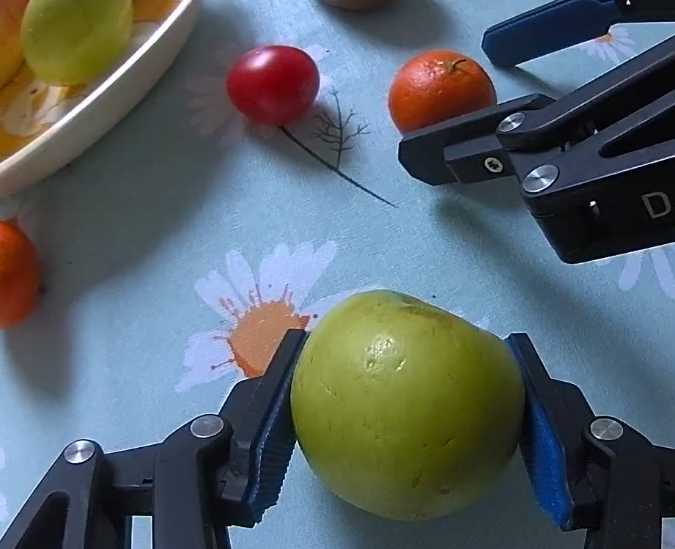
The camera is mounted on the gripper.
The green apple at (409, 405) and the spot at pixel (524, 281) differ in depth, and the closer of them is the green apple at (409, 405).
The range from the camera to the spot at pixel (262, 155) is 15.7 centimetres.
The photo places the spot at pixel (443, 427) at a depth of 7.2 centimetres.
